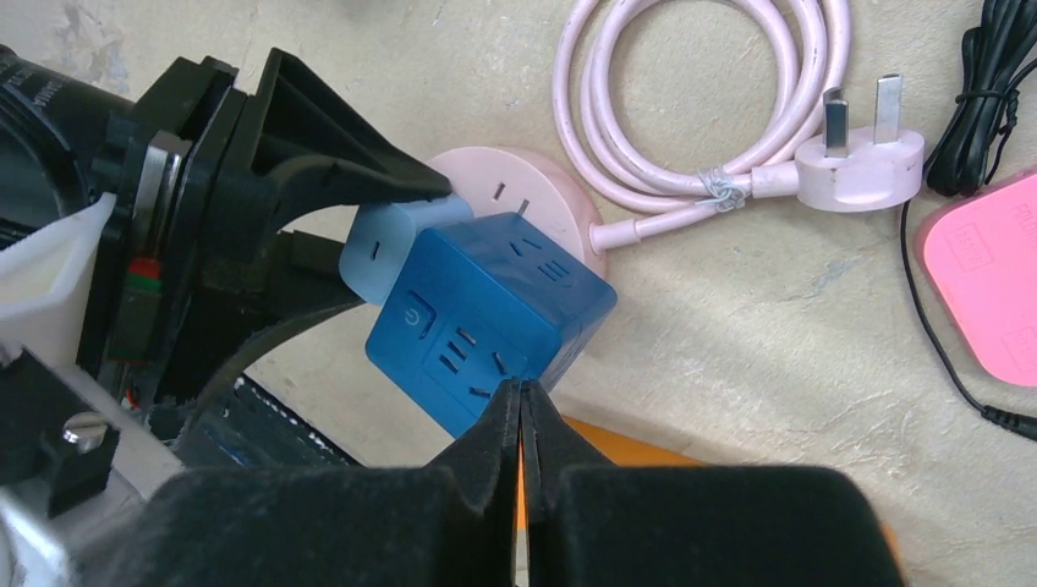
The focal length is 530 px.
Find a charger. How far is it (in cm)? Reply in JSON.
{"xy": [498, 306], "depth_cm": 16.4}
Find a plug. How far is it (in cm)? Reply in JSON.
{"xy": [859, 165], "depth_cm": 16.3}
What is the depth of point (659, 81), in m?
0.213
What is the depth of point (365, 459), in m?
0.334
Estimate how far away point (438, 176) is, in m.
0.218
